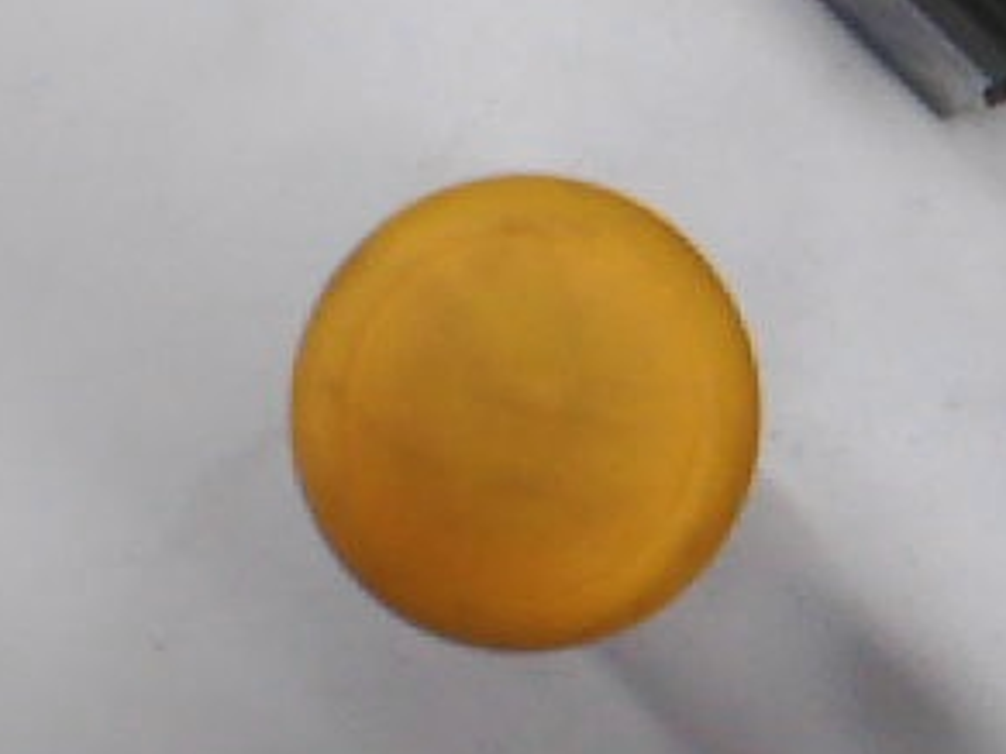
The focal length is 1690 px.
Prompt: width of the yellow button located at x=521, y=397?
[A] 5.3 cm
[B] 2.6 cm
[C] 3.7 cm
[D] 1.8 cm
Response: [C]

Prompt: Guess how far the yellow button located at x=521, y=397 is from the lens.
[A] 20.6 cm
[B] 13.4 cm
Response: [B]

